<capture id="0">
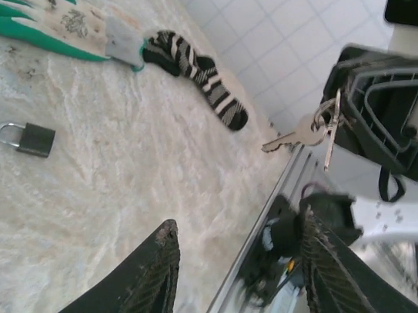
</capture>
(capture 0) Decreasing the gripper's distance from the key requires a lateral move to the right.
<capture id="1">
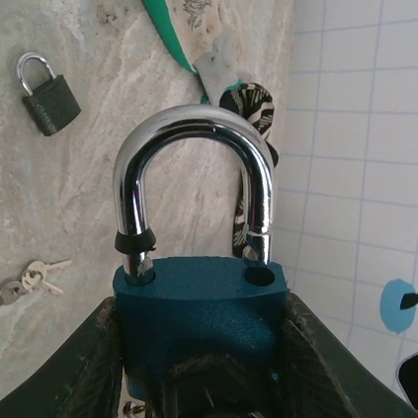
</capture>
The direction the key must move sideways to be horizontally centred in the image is right.
